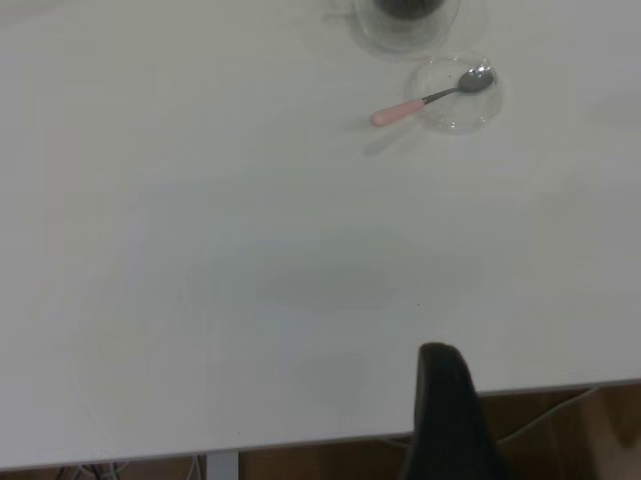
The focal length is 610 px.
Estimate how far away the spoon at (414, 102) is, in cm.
59.6
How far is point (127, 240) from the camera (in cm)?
52.6
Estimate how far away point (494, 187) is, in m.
0.54
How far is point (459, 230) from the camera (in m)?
0.52
